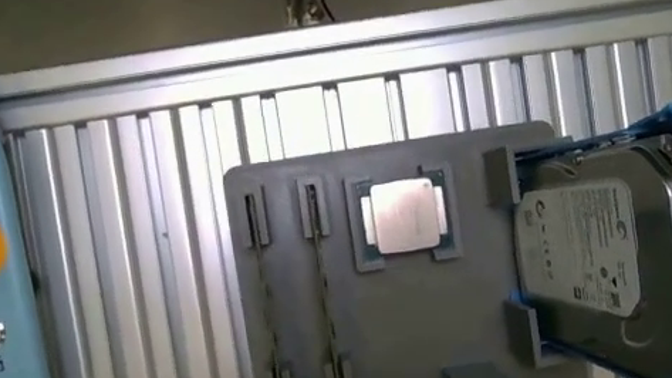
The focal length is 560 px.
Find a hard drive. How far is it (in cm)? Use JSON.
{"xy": [630, 266], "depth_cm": 23.1}
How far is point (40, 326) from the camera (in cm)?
32.5
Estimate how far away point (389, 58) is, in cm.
35.3
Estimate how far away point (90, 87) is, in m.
0.358
